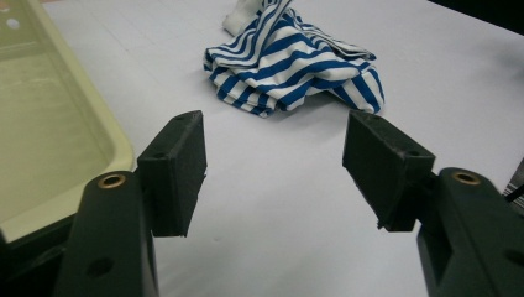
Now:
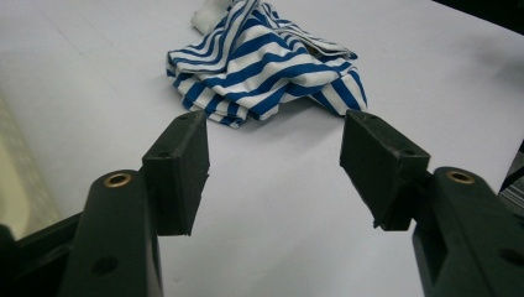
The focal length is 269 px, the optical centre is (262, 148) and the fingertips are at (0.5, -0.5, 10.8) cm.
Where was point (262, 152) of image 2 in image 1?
[288, 139]
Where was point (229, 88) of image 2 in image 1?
[260, 81]
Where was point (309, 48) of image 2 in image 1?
[332, 49]
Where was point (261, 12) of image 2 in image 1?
[289, 16]
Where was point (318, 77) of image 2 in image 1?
[340, 72]
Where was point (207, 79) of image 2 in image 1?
[240, 73]
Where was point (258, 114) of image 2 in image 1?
[286, 104]
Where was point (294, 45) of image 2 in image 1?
[319, 44]
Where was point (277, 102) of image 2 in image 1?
[303, 94]
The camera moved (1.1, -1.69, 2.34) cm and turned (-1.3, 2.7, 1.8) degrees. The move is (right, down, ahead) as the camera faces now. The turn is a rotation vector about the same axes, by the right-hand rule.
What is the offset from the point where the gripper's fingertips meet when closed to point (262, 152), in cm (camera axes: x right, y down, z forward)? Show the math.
Same point in image 1: (288, 139)
Lens distortion: small
Corrected for the turn = (288, 139) rotated by (1.3, -2.7, -1.8) degrees = (275, 132)
Parallax in y = 132 - 152 = -20 px
Pixels from centre = 132 - 148 = -16 px
Depth = (focal length * move down - pixels from centre * move ahead) / parallax = (269 * (-1.69) - (-16) * 2.34) / (-20) = (-454.61 - (-37.44)) / (-20) = -417.17 / (-20) = 20.9 cm
Right of the camera = (x - centre x) * depth / focal length = (262 - 262) * 20.9 / 269 = 0.0 cm
Down from the camera = (y - centre y) * depth / focal length = (152 - 148) * 20.9 / 269 = 0.3 cm
Offset = (right, down, depth) - fingertips = (0.0, 0.3, 20.9) - (0.5, -0.5, 10.8) = (-0.5, 0.8, 10.1) cm
Would closing now pinch that exact spot? no
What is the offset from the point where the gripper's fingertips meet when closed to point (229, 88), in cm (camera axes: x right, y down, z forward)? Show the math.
Same point in image 1: (260, 81)
Lens distortion: small
Corrected for the turn = (260, 81) rotated by (1.3, -2.7, -1.8) degrees = (245, 75)
Parallax in x = 245 - 229 = 16 px
Pixels from centre = 245 - 262 = -17 px
Depth = (focal length * move right - pixels from centre * move ahead) / parallax = (269 * 1.1 - (-17) * 2.34) / 16 = (295.9 - (-39.78)) / 16 = 335.68 / 16 = 21.0 cm
Right of the camera = (x - centre x) * depth / focal length = (229 - 262) * 21.0 / 269 = -2.6 cm
Down from the camera = (y - centre y) * depth / focal length = (88 - 148) * 21.0 / 269 = -4.7 cm
Offset = (right, down, depth) - fingertips = (-2.6, -4.7, 21.0) - (0.5, -0.5, 10.8) = (-3.1, -4.2, 10.2) cm
Would closing now pinch that exact spot? no
